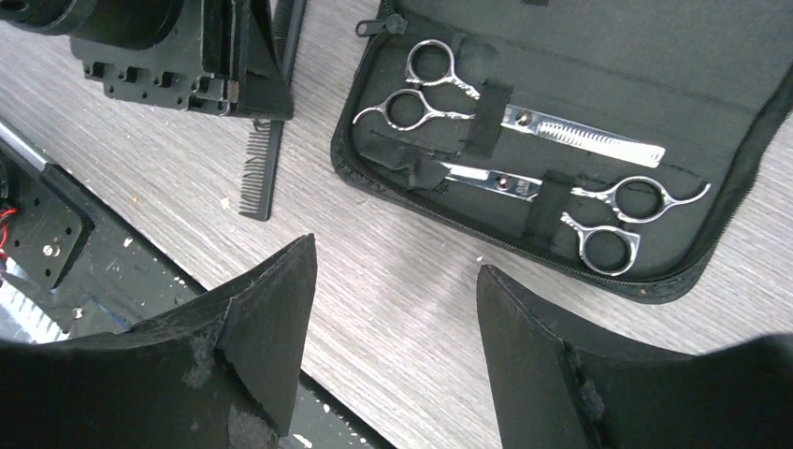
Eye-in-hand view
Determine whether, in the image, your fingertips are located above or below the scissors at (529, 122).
below
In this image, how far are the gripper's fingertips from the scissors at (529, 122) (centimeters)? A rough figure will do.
12
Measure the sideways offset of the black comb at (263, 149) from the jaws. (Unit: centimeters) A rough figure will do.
9 to the left
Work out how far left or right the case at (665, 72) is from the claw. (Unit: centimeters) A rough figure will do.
14 to the right
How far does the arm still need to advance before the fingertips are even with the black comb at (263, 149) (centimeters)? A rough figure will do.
13
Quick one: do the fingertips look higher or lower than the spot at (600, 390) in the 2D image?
higher
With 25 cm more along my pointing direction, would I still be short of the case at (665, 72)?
nope
